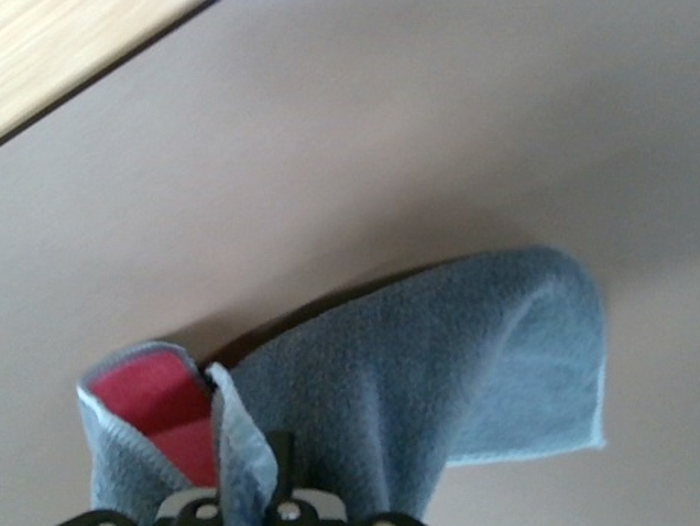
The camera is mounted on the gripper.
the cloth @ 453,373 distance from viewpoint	195 mm
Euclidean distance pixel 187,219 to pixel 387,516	140 mm
